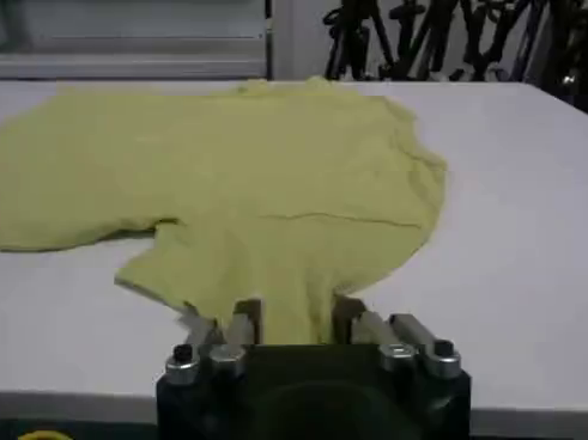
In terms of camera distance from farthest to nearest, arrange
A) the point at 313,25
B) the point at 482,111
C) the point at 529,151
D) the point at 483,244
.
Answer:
the point at 313,25
the point at 482,111
the point at 529,151
the point at 483,244

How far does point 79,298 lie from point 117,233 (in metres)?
0.060

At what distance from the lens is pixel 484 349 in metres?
0.192

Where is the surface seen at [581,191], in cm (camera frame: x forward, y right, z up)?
(31.2, 22.7, 2.2)

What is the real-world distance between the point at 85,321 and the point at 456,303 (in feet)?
0.650

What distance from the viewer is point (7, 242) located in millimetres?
251

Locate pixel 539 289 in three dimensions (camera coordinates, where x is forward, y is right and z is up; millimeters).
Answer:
(226, 141, -40)

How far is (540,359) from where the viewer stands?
0.188 meters

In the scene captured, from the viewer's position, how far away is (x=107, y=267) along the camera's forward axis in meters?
0.236

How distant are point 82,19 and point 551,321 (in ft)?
4.451

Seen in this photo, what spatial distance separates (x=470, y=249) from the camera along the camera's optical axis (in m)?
0.255

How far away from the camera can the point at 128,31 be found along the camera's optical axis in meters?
1.067

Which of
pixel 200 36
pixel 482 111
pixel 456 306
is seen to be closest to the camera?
pixel 456 306

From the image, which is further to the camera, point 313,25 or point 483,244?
point 313,25

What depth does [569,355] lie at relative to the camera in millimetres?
190

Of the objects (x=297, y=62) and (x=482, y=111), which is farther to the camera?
(x=297, y=62)

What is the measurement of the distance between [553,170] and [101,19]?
4.084 feet

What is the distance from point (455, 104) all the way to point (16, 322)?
46.2 cm

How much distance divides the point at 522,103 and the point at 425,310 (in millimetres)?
373

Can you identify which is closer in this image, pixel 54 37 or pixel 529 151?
pixel 529 151

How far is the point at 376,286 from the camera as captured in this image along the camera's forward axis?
0.227m

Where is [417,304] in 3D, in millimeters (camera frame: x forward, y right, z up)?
(216, 67, -46)

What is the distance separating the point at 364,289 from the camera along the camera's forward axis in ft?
0.737
